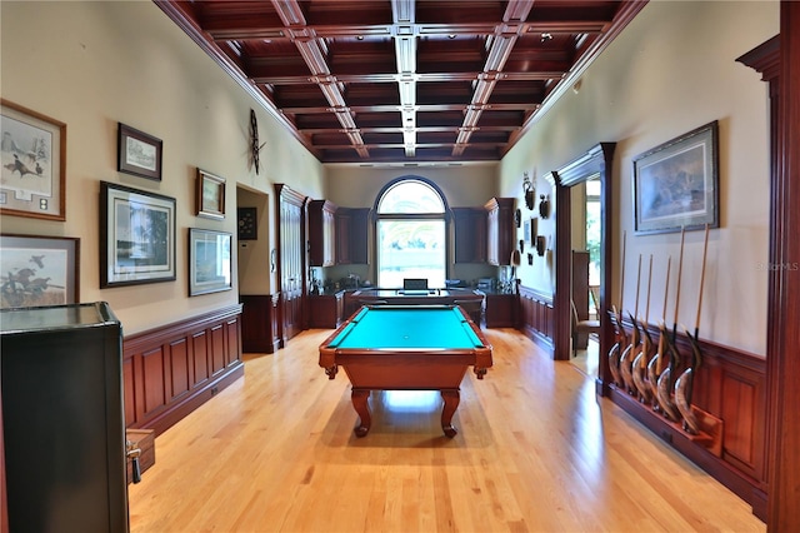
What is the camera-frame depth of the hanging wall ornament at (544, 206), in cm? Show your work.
Edges: (544, 194), (544, 219)
Real size across the view ≈ 36.8 cm
Size in the image = 219 - 194 = 25 px
Focal length ≈ 400 px
Distance from the camera = focal length × real size / size in the image = 400 × 36.8 / 25 = 588.8 cm
